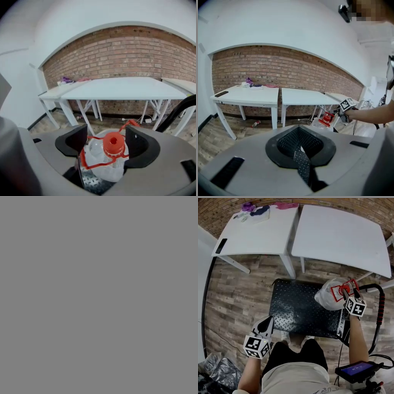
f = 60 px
Input: Looking at this photo, would you say the spot at [77, 58] is nearer to the camera than the spot at [145, 92]? Write 1 for yes and 0 for no.
Output: 0
Input: Guess how far the spot at [66, 139] is from the lens. [m]
Output: Roughly 0.048 m.
Input: Depth of the spot at [78, 114] from the viewer in m?
Output: 1.406 m from the camera.
Input: Estimate the distance between the camera and the spot at [106, 109]. [m]
Output: About 1.070 m from the camera.
Input: Is the spot at [90, 86] nearer to the camera than the spot at [93, 111], or the other way round?
Output: The spot at [90, 86] is the nearer one.
